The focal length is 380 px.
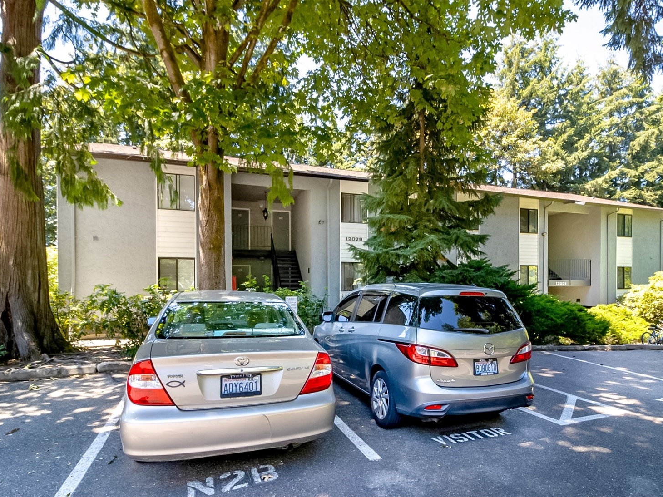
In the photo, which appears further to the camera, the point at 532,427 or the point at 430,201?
the point at 430,201

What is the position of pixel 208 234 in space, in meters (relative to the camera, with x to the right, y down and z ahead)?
(-2.35, -0.26, 7.57)

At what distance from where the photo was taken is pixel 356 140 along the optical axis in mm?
9479

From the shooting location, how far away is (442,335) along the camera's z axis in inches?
157

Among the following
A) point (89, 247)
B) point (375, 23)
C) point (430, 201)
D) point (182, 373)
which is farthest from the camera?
point (89, 247)

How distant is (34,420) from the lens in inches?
192

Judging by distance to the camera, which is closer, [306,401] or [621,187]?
[306,401]

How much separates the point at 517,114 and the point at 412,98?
24.4 metres

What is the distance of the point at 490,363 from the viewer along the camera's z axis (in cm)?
405

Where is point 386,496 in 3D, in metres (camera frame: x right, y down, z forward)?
(0.45, 1.98, 3.04)

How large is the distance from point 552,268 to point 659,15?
65.8 feet

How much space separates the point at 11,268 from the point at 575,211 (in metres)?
24.5

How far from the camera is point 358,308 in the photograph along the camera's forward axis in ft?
18.0

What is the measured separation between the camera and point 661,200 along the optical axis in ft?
106

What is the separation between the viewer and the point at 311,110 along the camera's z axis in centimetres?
858

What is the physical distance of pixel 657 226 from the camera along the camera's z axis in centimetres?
2311

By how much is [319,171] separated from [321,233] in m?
2.59

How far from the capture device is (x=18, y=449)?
13.3ft

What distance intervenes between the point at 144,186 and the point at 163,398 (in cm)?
1264

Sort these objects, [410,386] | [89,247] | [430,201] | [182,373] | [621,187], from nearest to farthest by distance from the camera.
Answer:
[182,373] < [410,386] < [430,201] < [89,247] < [621,187]

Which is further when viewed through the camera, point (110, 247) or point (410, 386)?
point (110, 247)

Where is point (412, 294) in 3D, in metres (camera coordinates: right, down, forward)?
(0.97, 0.55, 4.50)

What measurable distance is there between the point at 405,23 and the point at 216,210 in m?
4.93
